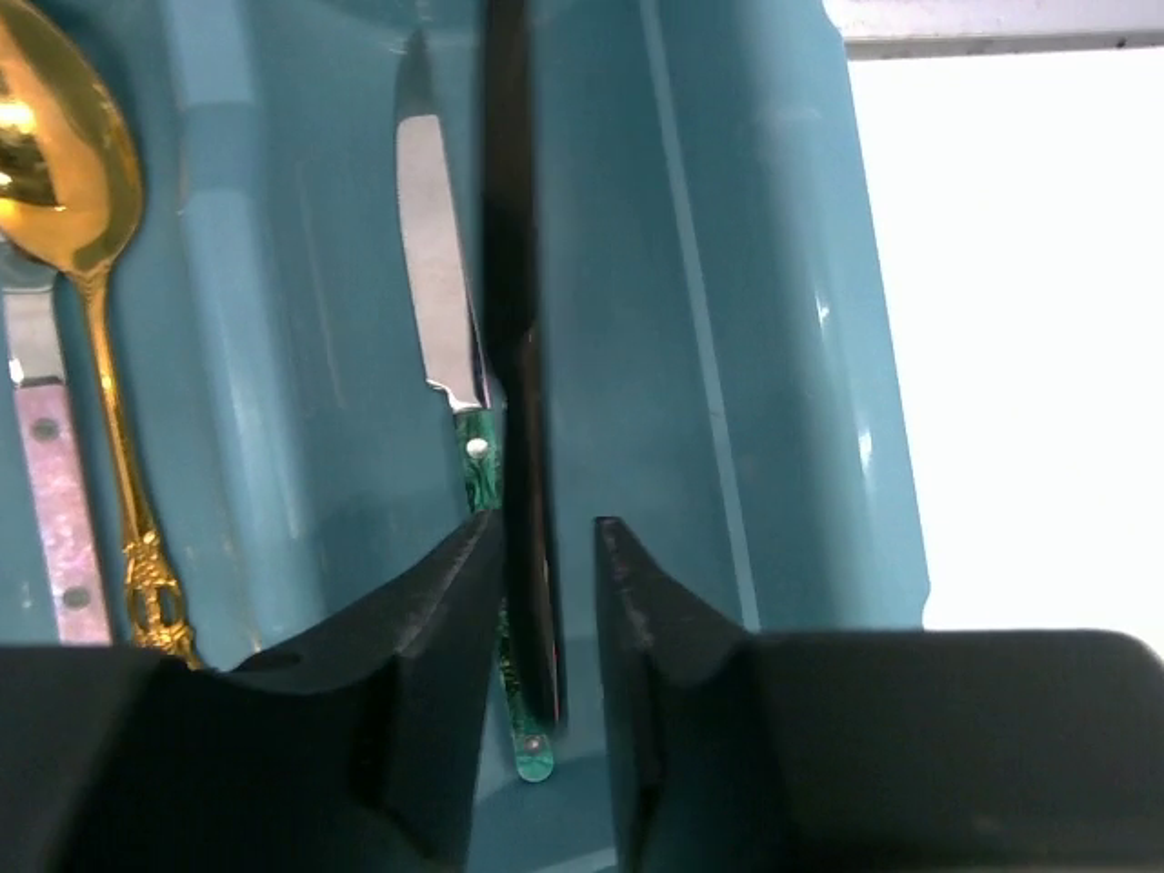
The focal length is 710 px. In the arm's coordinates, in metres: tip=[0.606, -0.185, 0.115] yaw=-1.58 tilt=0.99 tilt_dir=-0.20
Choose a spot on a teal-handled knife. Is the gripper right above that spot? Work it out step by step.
Teal-handled knife: at (439, 255)
Spot straight below the gripper: (494, 521)
Error right in the image ≈ -0.019 m
Error up in the image ≈ 0.079 m
Image right, in the arm's axes = (cos(yaw), sin(yaw)) = (cos(-1.58), sin(-1.58)) = (-0.009, -1.000)
Image up, in the arm's axes = (-sin(yaw), cos(yaw)) = (1.000, -0.009)
Move = error right × image right + error up × image up = -0.019 × (-0.009, -1.000) + 0.079 × (1.000, -0.009) = (0.079, 0.018) m
Goal = tip + move = (0.606, -0.185) + (0.079, 0.018) = (0.685, -0.167) m
Length of the move = √(0.079² + 0.018²) = 0.081 m
Lined up (within 0.02 m)? 0.081 ≥ 0.02, so no
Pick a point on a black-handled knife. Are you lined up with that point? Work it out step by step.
Black-handled knife: at (531, 602)
Spot straight below the gripper: (494, 521)
Error right in the image ≈ 0.011 m
Error up in the image ≈ -0.025 m
Image right, in the arm's axes = (cos(yaw), sin(yaw)) = (cos(-1.58), sin(-1.58)) = (-0.009, -1.000)
Image up, in the arm's axes = (-sin(yaw), cos(yaw)) = (1.000, -0.009)
Move = error right × image right + error up × image up = 0.011 × (-0.009, -1.000) + (-0.025) × (1.000, -0.009) = (-0.025, -0.011) m
Goal = tip + move = (0.606, -0.185) + (-0.025, -0.011) = (0.581, -0.196) m
Length of the move = √((-0.025)² + (-0.011)²) = 0.027 m
Lined up (within 0.02 m)? 0.027 ≥ 0.02, so no
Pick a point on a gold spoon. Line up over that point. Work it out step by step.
Gold spoon: at (64, 164)
Spot straight below the gripper: (494, 521)
Error right in the image ≈ -0.112 m
Error up in the image ≈ 0.087 m
Image right, in the arm's axes = (cos(yaw), sin(yaw)) = (cos(-1.58), sin(-1.58)) = (-0.009, -1.000)
Image up, in the arm's axes = (-sin(yaw), cos(yaw)) = (1.000, -0.009)
Move = error right × image right + error up × image up = -0.112 × (-0.009, -1.000) + 0.087 × (1.000, -0.009) = (0.088, 0.111) m
Goal = tip + move = (0.606, -0.185) + (0.088, 0.111) = (0.694, -0.074) m
Length of the move = √(0.088² + 0.111²) = 0.142 m
Lined up before the move (within 0.02 m)? 0.142 ≥ 0.02, so no
